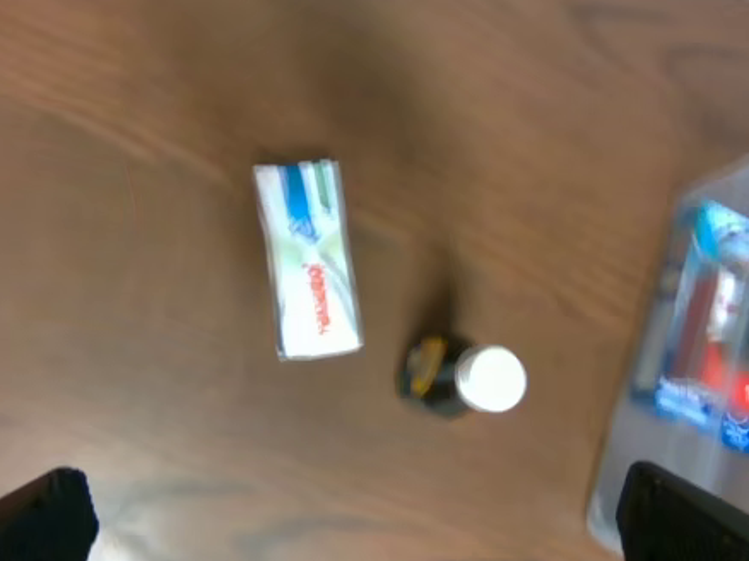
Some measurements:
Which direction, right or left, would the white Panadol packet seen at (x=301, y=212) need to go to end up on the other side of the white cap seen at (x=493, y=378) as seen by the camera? right
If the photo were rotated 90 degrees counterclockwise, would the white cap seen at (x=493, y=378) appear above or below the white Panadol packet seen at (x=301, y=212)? above
